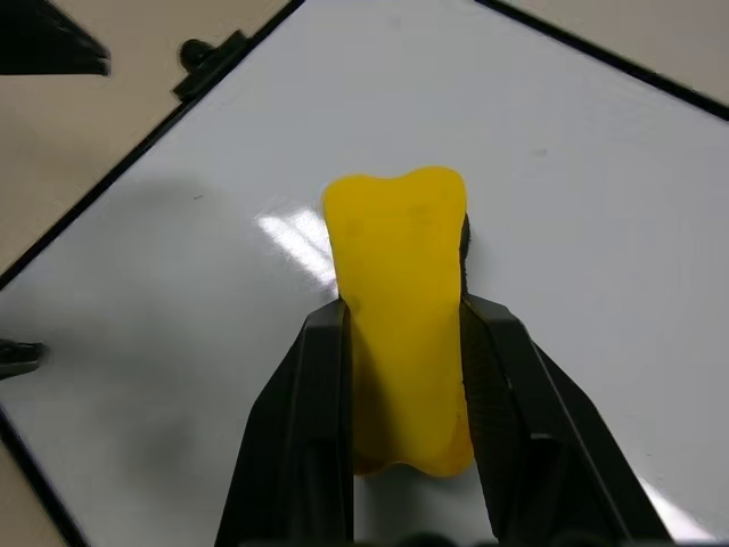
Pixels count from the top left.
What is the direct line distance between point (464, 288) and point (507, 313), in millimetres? 24 mm
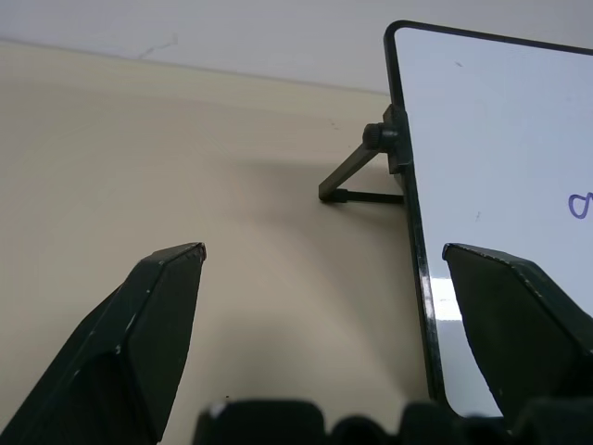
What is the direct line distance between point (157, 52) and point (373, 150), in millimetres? 265 mm
